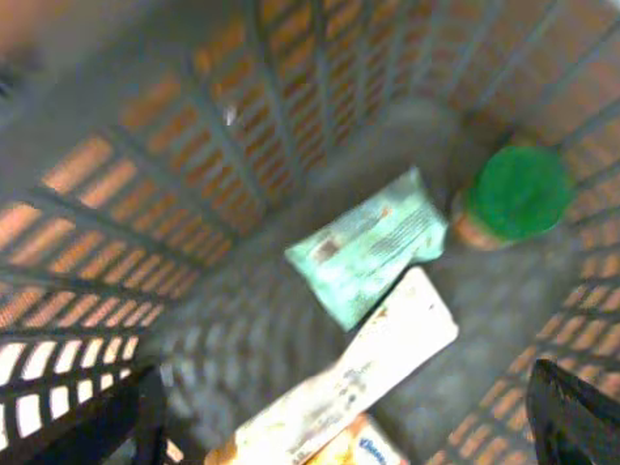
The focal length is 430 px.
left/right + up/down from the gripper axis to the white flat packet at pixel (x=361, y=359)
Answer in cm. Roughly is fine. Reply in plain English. Aligning the claw with the white flat packet at pixel (x=361, y=359) in gripper coordinates takes 1 cm to the right and 16 cm down.
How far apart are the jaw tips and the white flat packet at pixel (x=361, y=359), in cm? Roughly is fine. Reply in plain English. Measured at the fingertips, my distance to the white flat packet at pixel (x=361, y=359) is 24 cm.
